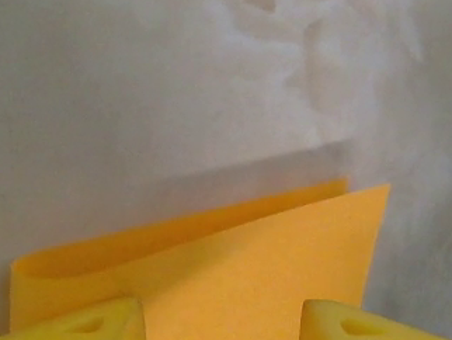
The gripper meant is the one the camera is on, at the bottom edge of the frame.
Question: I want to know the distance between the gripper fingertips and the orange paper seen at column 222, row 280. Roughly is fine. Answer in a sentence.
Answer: It's 25 mm.

